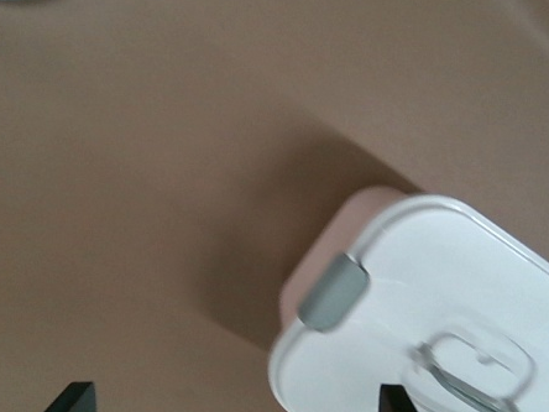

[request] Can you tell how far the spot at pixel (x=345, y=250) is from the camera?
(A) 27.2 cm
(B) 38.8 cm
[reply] (B) 38.8 cm
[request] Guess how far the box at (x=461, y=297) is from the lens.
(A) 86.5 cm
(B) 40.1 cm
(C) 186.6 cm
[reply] (B) 40.1 cm
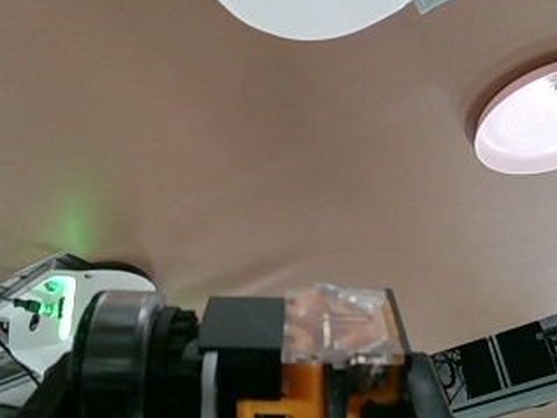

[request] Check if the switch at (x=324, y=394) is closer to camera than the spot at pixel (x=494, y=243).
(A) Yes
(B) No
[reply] (A) Yes
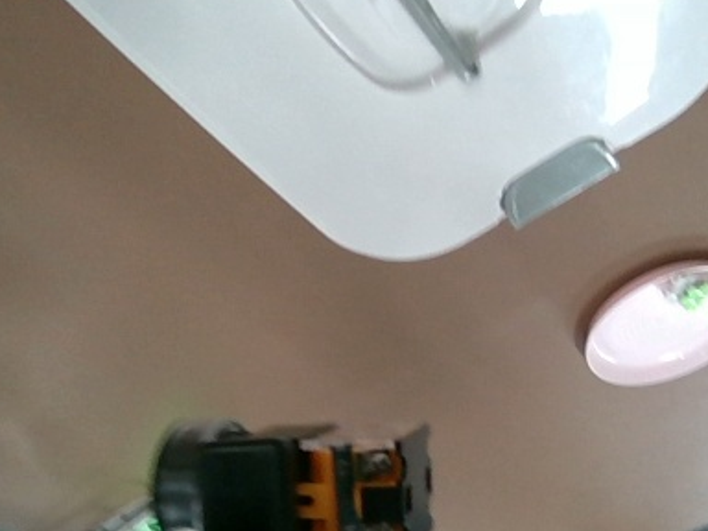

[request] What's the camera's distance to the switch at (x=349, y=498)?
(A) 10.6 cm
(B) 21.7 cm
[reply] (B) 21.7 cm
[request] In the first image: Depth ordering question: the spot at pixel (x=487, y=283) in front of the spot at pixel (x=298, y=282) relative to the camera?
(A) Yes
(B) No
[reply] (A) Yes
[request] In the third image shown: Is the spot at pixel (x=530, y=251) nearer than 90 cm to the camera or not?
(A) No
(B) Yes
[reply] (B) Yes
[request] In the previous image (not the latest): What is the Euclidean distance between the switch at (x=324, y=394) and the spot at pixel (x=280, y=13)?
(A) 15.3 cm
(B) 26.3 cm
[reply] (B) 26.3 cm
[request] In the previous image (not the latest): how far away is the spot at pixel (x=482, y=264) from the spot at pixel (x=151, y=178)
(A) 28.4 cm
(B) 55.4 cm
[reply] (B) 55.4 cm
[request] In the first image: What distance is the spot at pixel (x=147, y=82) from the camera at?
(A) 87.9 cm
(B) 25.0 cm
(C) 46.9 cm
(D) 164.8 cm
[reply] (C) 46.9 cm
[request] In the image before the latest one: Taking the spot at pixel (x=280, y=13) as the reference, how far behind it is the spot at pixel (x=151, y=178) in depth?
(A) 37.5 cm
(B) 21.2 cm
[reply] (A) 37.5 cm
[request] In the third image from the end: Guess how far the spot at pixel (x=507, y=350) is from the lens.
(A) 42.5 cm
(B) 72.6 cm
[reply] (A) 42.5 cm
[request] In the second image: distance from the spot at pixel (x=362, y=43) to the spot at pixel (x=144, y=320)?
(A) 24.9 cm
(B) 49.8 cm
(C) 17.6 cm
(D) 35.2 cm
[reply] (B) 49.8 cm
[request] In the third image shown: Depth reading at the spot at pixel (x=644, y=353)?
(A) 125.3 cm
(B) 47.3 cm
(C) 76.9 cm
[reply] (C) 76.9 cm
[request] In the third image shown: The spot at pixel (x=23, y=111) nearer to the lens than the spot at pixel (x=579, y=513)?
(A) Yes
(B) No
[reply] (A) Yes
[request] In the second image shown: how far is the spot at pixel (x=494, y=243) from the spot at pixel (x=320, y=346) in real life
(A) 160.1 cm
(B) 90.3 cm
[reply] (B) 90.3 cm
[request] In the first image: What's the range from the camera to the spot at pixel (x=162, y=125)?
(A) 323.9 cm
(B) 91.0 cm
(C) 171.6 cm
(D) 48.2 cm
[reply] (D) 48.2 cm
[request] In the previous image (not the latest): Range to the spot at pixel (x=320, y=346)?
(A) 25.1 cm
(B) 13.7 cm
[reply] (B) 13.7 cm
